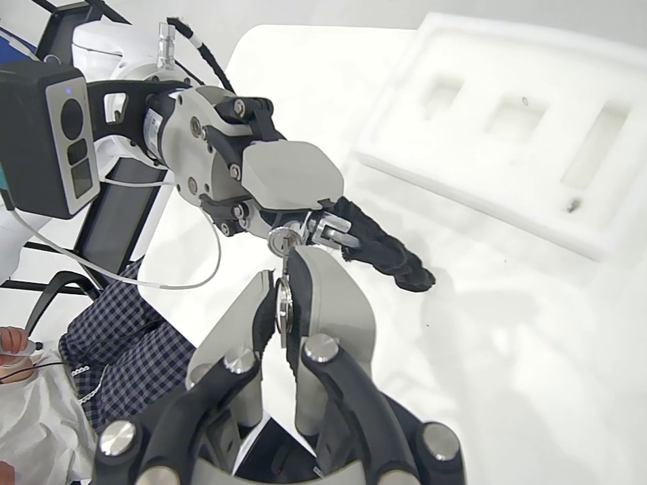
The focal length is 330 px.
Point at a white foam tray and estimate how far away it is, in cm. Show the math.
Position in the image: (546, 130)
Edge pixels: (487, 213), (563, 31)
Apparent size = √((563 − 487)² + (213 − 31)²) = 197 px
Actual size ≈ 21.3 cm
Depth = focal length × actual size ÷ apparent size = 330 × 21.3 ÷ 197 = 35.7 cm
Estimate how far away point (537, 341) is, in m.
0.337
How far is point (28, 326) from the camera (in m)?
0.903
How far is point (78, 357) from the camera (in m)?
0.812
